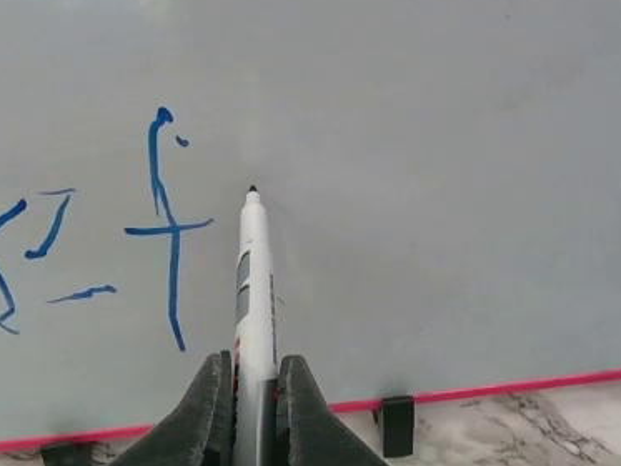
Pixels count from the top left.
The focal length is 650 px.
Q1. Who is nearer to the camera, the point at column 149, row 403 or the point at column 556, row 205?
A1. the point at column 556, row 205

Q2. please estimate depth for the point at column 80, row 313
A2. 9.1 in

Q3. Which is farther away in this picture, the point at column 52, row 393 or the point at column 393, row 208?
A3. the point at column 52, row 393

Q4. Of the point at column 320, row 425 and the point at column 235, row 102, which is a longer way from the camera?
A4. the point at column 235, row 102

Q5. Measure the straight-line distance from the point at column 393, row 208 to the point at column 320, row 425.
A5. 4.8 in

